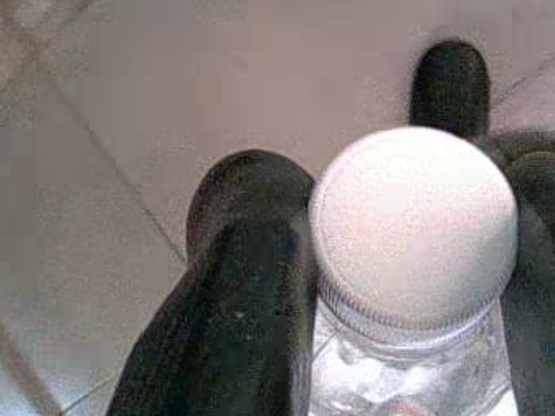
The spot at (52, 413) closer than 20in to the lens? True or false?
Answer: False.
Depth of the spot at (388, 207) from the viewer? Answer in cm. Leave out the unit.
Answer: 8.6
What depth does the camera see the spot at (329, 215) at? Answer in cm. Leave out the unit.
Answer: 8.7
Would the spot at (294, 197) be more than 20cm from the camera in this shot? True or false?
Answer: False.
